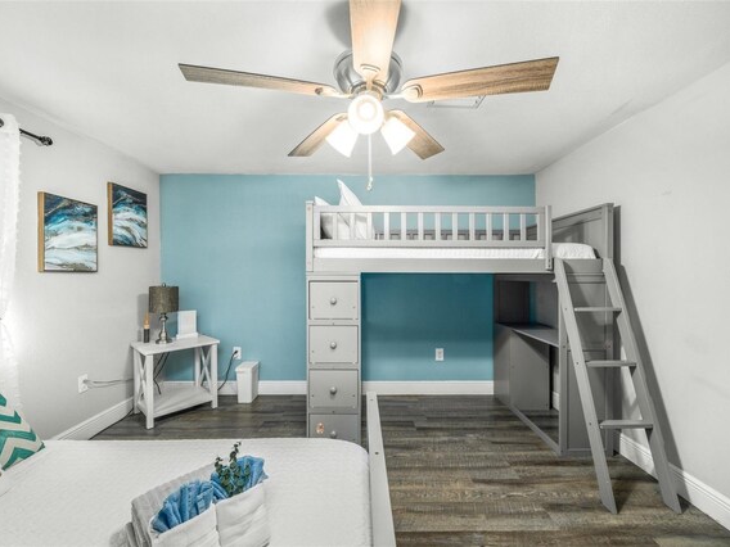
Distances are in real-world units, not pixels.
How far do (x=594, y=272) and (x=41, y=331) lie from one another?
375 cm

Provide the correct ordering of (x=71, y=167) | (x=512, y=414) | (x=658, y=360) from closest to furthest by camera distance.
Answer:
(x=658, y=360) < (x=71, y=167) < (x=512, y=414)

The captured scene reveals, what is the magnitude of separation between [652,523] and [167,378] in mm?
3872

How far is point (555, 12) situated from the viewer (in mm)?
1359

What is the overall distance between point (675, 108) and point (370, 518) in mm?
2630

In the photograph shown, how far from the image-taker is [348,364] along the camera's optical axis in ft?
8.03

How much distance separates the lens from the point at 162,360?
11.1 ft

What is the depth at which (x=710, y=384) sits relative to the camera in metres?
1.77

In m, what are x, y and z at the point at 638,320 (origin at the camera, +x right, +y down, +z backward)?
(1.79, 0.31, -2.23)

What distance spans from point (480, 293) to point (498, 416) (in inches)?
46.7

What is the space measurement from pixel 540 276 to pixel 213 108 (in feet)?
8.46

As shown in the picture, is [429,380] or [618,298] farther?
[429,380]

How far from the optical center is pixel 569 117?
2253mm

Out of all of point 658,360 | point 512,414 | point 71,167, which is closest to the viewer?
point 658,360

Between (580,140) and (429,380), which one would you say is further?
(429,380)

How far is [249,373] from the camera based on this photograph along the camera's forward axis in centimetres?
324

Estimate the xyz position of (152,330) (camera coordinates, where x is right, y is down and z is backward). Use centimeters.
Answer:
(-204, 55, -325)

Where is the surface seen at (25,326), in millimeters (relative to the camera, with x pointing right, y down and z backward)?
(-2133, 335, -2120)

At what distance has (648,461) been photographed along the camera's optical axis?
2.12m

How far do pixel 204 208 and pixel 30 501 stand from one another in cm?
276

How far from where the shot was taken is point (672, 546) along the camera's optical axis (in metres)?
1.57

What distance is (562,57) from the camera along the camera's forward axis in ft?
5.33

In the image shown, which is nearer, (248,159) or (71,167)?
(71,167)
